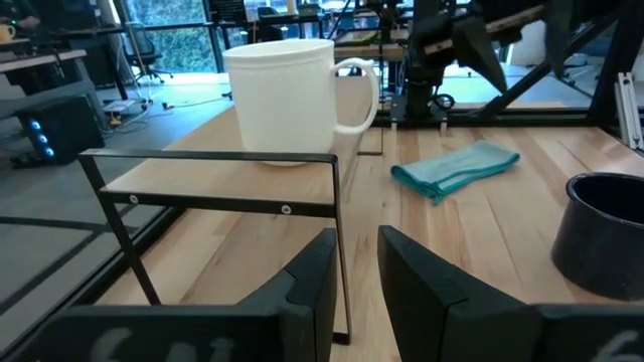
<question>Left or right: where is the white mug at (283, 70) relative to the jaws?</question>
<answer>Left</answer>
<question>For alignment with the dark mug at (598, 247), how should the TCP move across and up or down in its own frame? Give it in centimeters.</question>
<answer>Right: 24.3 centimeters; down: 10.3 centimeters</answer>
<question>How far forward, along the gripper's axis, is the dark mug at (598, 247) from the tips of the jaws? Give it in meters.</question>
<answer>Around 0.166 meters</answer>
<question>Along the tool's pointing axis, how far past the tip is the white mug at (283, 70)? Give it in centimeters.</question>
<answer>Around 14.7 centimeters</answer>
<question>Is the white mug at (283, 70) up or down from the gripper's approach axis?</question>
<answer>Up</answer>
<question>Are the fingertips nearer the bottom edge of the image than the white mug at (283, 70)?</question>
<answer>Yes</answer>
